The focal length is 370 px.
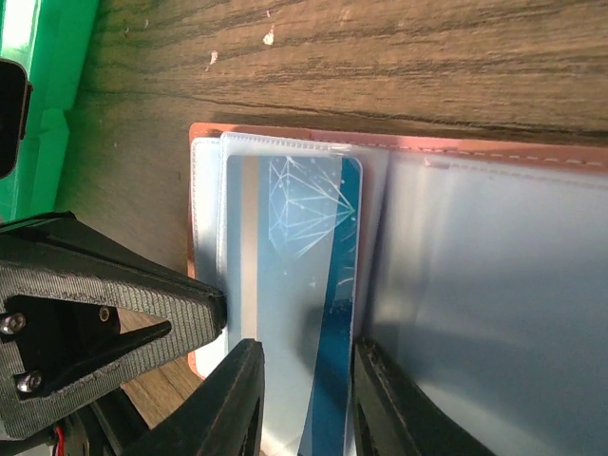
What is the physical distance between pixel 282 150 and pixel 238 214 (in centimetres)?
2.8

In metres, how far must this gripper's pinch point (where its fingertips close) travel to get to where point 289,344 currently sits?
0.012

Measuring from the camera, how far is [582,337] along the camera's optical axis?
0.062 m

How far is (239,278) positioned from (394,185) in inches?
2.41

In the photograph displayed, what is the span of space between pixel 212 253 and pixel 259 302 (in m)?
0.029

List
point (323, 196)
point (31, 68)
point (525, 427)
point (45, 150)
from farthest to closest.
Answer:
point (45, 150)
point (31, 68)
point (323, 196)
point (525, 427)

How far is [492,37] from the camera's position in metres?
0.074

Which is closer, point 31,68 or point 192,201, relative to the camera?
point 192,201

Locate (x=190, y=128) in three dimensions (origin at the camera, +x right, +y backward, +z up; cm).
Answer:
(-4.7, -15.7, 4.2)

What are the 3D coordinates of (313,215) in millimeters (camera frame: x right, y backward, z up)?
(3, -95, 3)

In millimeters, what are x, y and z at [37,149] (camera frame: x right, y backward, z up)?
(-186, -258, 55)

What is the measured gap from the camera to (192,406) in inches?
2.44

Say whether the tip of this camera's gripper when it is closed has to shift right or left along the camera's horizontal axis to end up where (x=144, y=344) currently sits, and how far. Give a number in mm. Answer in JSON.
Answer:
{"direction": "left", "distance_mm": 54}

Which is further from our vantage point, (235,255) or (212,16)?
(212,16)

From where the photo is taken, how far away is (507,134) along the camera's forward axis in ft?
0.238

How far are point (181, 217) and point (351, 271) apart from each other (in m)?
0.104

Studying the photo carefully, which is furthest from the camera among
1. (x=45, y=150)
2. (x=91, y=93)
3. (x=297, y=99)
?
(x=45, y=150)

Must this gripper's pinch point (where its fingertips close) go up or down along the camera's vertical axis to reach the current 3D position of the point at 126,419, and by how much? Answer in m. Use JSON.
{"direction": "down", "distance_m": 0.095}

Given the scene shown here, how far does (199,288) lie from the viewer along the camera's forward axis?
12.7 cm

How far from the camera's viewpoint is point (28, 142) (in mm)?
245

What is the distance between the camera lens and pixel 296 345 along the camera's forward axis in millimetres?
104

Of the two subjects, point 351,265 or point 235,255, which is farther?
point 235,255

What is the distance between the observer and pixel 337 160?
0.290ft

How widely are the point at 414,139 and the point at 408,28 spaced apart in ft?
0.087

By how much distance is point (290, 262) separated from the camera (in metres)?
0.103

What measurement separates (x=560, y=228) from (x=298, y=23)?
9.0cm

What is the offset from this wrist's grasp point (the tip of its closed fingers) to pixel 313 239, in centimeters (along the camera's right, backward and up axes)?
(0.1, -0.1, 3.1)
